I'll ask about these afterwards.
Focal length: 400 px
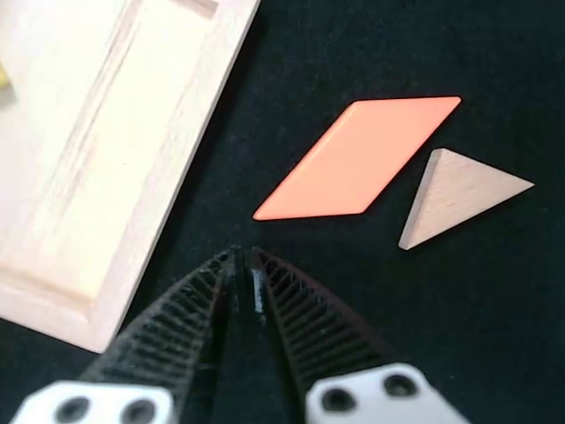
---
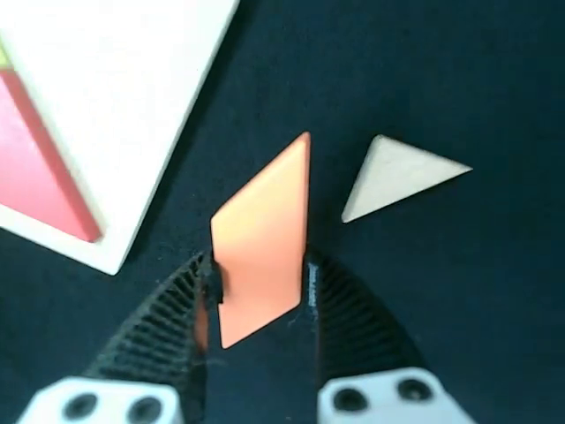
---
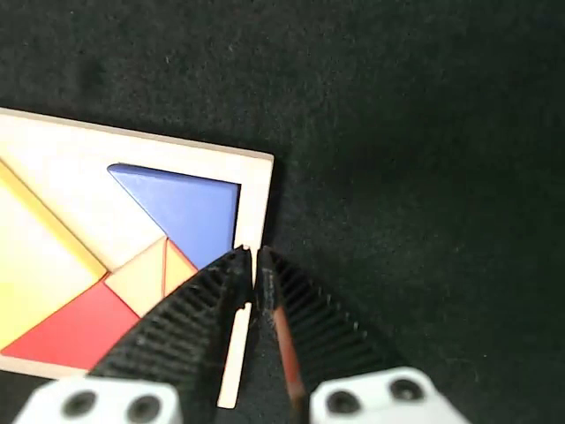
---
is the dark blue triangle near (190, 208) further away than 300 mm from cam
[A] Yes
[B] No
B
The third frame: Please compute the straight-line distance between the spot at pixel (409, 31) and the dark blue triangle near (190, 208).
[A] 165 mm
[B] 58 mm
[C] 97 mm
C
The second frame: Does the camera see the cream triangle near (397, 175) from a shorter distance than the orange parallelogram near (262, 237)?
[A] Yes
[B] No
B
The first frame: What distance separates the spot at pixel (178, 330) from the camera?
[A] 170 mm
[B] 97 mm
B
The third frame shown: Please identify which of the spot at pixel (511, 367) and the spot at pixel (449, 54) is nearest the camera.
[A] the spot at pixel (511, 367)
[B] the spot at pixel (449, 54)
B
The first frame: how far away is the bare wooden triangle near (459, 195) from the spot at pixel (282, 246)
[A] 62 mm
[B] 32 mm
A
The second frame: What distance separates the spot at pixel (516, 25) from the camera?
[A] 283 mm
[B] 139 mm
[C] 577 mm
B
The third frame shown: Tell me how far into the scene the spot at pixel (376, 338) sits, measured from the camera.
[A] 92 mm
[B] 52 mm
A
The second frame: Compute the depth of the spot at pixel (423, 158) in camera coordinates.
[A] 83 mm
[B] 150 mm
B
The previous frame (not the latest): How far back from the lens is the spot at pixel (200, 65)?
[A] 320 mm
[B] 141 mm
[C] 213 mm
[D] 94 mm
B
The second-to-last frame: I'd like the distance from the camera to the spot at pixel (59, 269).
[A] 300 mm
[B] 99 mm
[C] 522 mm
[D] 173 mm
D
